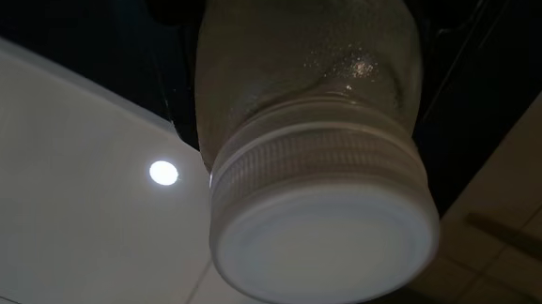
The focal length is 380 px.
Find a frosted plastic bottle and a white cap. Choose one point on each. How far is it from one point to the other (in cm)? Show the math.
Frosted plastic bottle: at (309, 68), depth ≈ 6.3 cm
White cap: at (326, 216), depth ≈ 6.1 cm
Difference across the image ≈ 2.4 cm
Depth difference = 6.3 - 6.1 = 0.2 cm
Total distance = sqrt(difference across the image^2 + depth difference^2) = sqrt(2.4^2 + 0.2^2) = 2.4 cm
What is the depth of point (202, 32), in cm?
7.0
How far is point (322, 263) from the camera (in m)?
0.07
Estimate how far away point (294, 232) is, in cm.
6.3
